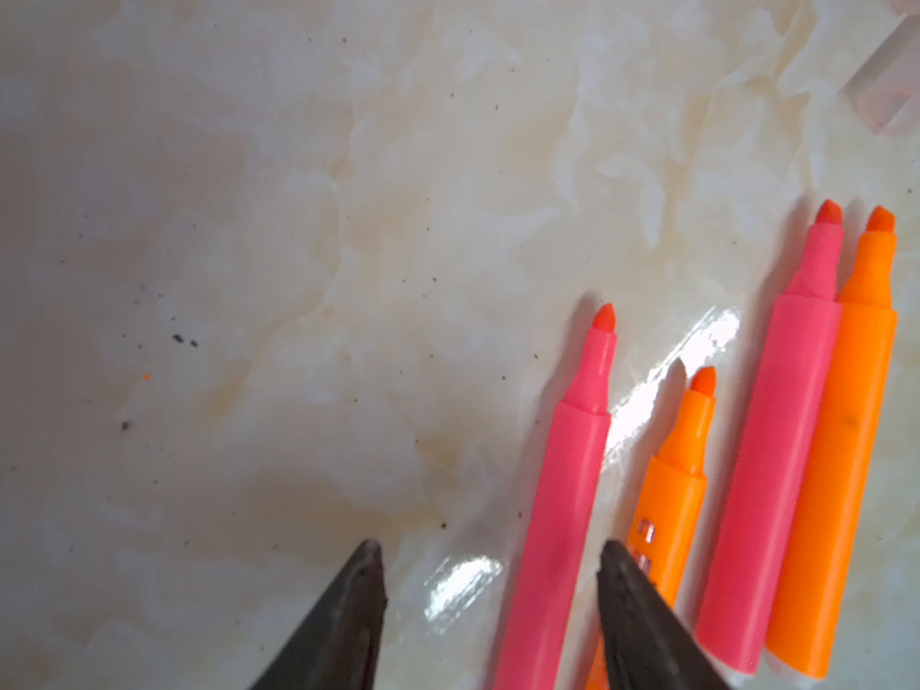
Operator: Where, left or right, would the orange pen at x=675, y=487 be in a top-bottom flipped copy of the picture?
Robot: right
Operator: Would a rule saying the gripper must be to the right of the orange pen at x=675, y=487, in the camera's view, be satisfied?
Robot: no
